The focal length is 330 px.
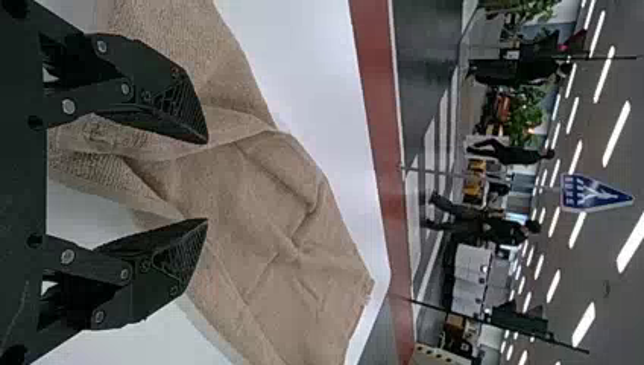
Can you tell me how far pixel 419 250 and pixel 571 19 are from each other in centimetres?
993.1

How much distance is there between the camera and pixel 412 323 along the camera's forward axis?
5979 millimetres

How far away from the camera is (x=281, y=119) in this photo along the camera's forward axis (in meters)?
0.43

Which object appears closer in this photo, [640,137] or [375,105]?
[375,105]

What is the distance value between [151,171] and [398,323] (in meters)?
5.37

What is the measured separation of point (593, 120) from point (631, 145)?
265.1 cm

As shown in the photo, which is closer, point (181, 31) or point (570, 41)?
point (181, 31)

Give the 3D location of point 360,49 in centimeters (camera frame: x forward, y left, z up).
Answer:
(241.3, -28.3, 96.8)

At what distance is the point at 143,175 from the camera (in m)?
0.28

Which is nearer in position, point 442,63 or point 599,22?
point 442,63

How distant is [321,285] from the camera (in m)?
0.56

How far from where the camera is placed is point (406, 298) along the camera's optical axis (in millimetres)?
5166

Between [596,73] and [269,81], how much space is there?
9.81 m

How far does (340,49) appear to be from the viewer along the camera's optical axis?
0.52 m

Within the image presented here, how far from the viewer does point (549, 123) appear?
1131.8cm

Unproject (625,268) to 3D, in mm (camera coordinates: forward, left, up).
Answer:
(4304, -3998, -1153)

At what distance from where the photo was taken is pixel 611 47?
690.6 cm

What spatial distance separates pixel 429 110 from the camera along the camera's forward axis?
4.61m

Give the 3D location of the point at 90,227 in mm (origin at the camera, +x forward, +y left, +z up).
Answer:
(270, 192, -38)

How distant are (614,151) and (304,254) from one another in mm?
7161

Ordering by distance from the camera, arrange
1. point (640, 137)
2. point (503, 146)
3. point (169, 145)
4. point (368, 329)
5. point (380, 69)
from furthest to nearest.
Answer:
point (503, 146) → point (640, 137) → point (380, 69) → point (368, 329) → point (169, 145)

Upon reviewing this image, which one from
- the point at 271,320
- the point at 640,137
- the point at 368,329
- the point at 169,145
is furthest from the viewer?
the point at 640,137

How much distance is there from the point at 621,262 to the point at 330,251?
18.465 ft
